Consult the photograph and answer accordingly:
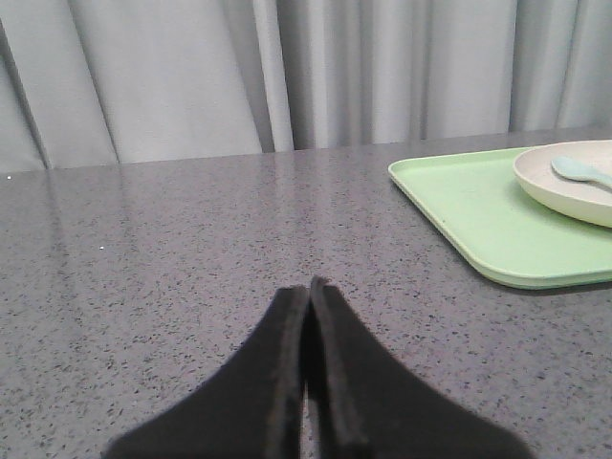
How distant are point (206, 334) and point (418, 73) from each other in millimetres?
497

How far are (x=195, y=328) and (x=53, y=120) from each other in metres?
0.465

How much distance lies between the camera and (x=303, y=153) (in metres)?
0.638

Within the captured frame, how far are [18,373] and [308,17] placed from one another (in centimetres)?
49.9

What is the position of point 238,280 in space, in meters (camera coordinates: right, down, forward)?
(-0.047, 0.050, 0.325)

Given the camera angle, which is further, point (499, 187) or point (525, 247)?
point (499, 187)

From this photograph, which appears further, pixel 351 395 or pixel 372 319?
pixel 372 319

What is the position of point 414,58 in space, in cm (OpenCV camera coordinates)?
(14.4, -20.0, 63.1)

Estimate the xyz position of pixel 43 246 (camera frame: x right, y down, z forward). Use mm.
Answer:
(-225, 32, 405)

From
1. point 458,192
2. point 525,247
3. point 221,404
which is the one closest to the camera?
point 221,404

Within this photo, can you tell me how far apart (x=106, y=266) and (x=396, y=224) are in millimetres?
233

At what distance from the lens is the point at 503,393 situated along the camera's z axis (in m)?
0.213

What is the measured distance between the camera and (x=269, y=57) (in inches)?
23.46

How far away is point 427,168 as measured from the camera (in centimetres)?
52.3

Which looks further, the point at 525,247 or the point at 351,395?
the point at 525,247

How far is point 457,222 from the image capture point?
387 mm

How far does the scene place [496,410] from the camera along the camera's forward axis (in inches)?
8.06

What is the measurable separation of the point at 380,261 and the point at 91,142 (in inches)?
18.34

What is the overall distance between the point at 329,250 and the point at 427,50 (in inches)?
15.44

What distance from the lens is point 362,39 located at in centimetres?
62.5

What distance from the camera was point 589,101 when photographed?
2.142 feet

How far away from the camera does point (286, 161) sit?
60.8 centimetres

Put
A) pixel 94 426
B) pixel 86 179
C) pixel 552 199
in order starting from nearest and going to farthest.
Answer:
pixel 94 426
pixel 552 199
pixel 86 179
